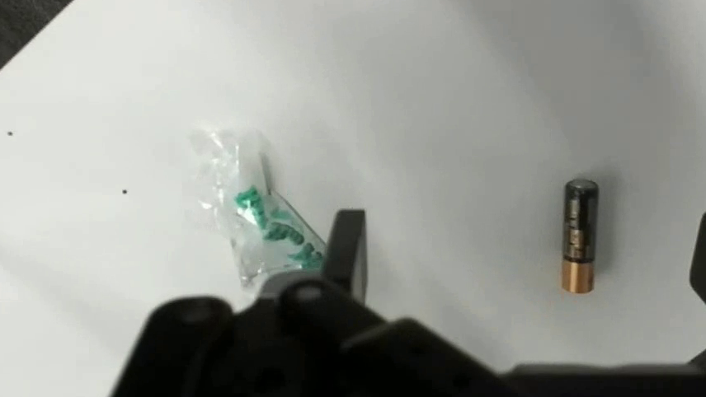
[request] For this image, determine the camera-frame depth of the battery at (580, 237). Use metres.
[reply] Somewhere near 0.250 metres.
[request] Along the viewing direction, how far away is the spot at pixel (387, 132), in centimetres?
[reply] Approximately 24.9 centimetres.
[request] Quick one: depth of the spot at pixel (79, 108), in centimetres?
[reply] I'd say 24.9 centimetres.
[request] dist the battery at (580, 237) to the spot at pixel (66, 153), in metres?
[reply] 0.212 metres or so.
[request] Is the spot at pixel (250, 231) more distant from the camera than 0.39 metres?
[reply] No
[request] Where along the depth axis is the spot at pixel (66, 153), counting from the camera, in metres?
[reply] It's about 0.254 metres away.
